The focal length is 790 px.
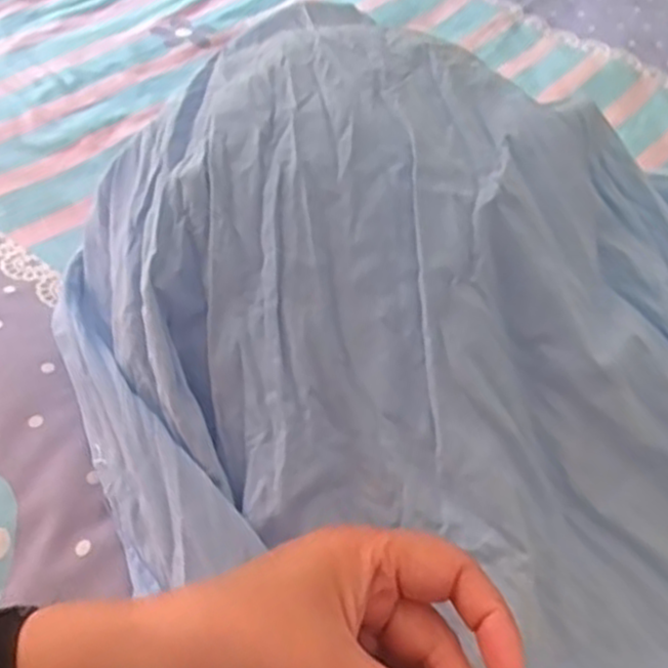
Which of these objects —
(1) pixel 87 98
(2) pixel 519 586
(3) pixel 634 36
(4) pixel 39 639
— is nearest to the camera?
(4) pixel 39 639

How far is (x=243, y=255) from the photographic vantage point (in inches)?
14.54

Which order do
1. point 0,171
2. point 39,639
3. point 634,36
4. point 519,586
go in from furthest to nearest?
point 634,36 → point 0,171 → point 519,586 → point 39,639

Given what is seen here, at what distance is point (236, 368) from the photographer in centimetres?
36.7

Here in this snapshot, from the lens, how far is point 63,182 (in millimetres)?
599

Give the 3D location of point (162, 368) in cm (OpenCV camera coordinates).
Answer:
(-8.0, 1.6, 36.1)

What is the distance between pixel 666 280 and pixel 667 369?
4.5cm

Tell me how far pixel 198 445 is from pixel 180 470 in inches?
0.55

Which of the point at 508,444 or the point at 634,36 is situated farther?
the point at 634,36

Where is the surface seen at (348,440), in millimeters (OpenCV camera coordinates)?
(6, 49, 367)

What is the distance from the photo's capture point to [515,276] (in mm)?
358

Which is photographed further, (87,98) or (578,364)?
(87,98)

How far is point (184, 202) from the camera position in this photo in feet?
1.223

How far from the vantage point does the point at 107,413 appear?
15.08 inches

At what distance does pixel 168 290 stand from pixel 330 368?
8.5 cm

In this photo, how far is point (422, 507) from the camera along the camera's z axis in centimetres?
35.7

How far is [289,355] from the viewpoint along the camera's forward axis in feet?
1.187

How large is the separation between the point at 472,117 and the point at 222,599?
0.836ft

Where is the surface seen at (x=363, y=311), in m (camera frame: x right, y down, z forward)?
(0.013, -0.010, 0.364)

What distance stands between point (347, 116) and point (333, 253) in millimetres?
68

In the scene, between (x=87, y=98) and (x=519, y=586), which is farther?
(x=87, y=98)

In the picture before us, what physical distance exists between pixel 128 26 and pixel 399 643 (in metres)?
0.713

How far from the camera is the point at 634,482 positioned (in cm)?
37.3
